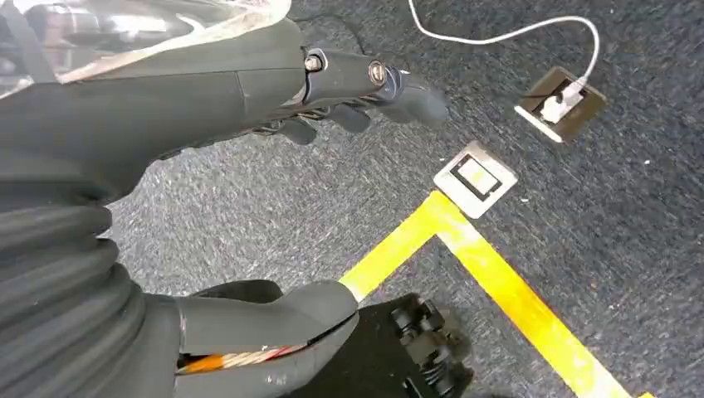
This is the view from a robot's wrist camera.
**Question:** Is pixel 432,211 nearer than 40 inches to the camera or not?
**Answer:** yep

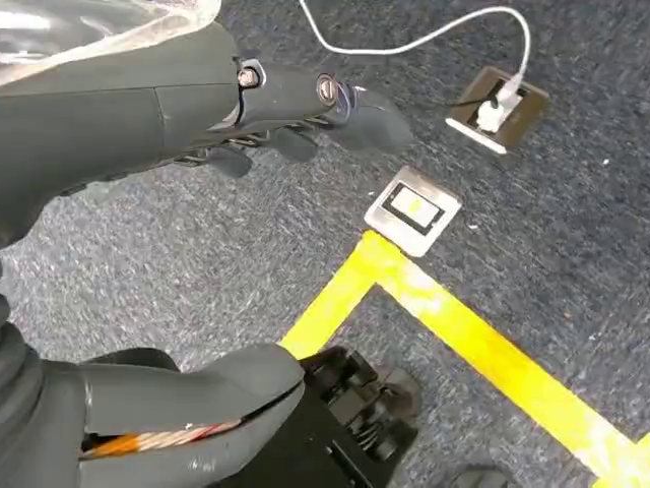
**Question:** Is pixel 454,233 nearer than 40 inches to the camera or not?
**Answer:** yep

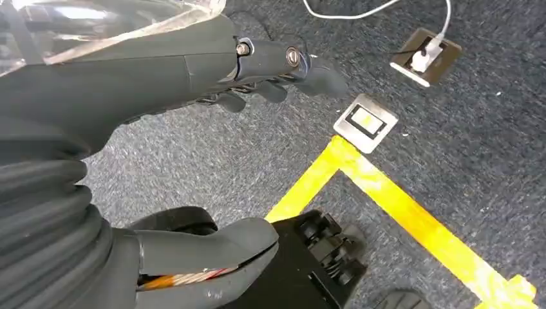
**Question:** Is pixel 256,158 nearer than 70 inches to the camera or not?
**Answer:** yep

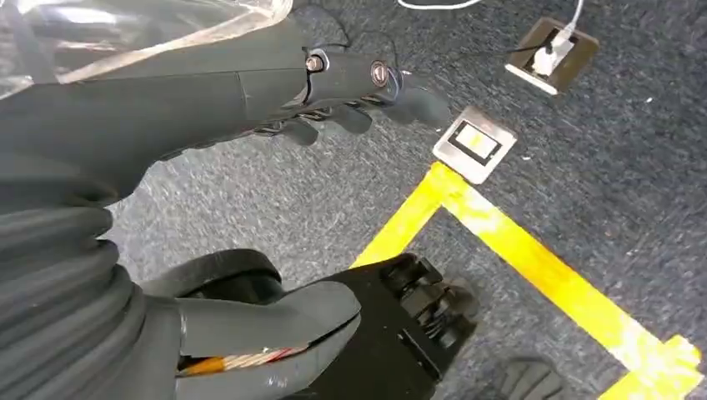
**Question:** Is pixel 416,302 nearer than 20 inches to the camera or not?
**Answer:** yep

